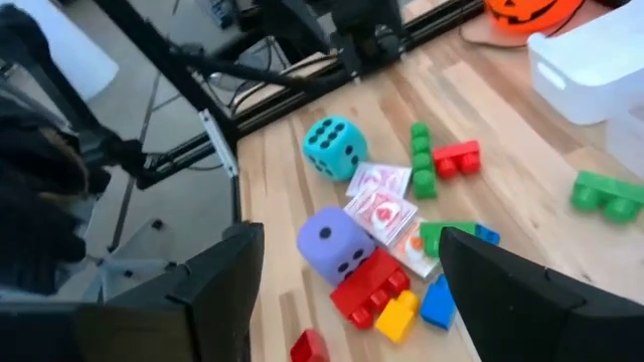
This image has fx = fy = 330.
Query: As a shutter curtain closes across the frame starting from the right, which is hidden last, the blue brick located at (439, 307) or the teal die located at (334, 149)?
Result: the teal die
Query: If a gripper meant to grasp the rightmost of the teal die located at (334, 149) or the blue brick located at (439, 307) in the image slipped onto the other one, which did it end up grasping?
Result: the teal die
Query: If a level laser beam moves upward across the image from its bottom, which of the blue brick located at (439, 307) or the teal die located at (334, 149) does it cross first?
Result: the blue brick
